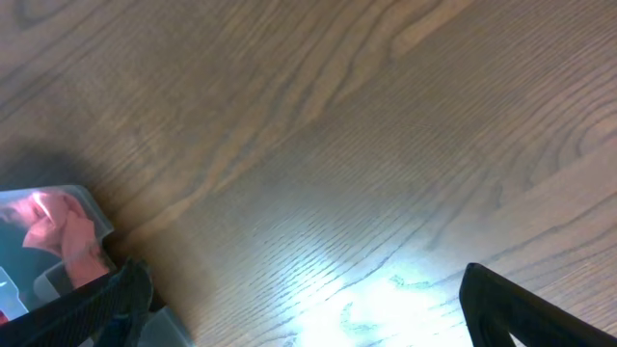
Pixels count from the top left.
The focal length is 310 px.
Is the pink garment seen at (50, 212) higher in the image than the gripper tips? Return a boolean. True
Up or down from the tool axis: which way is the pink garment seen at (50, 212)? Down
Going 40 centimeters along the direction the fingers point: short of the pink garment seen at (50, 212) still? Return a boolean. False
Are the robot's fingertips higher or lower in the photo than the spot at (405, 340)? Higher
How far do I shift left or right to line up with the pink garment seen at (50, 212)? Left by 23.8 centimeters
